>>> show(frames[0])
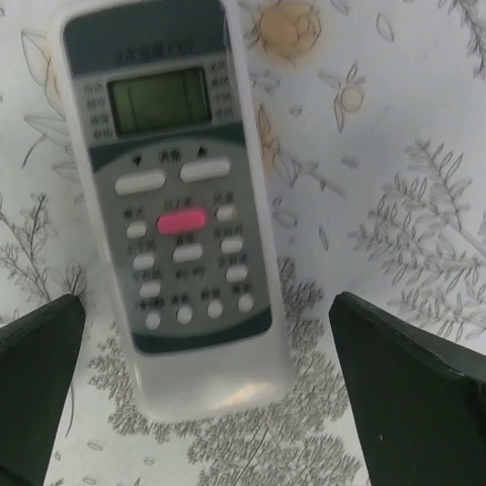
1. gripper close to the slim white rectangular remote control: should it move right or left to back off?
Right.
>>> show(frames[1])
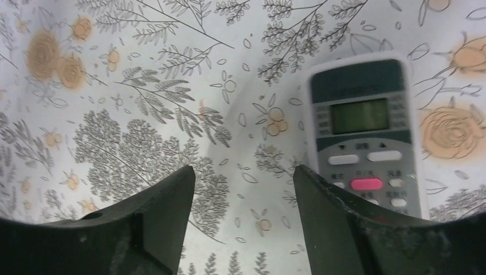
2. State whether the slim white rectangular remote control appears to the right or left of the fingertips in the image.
Right.
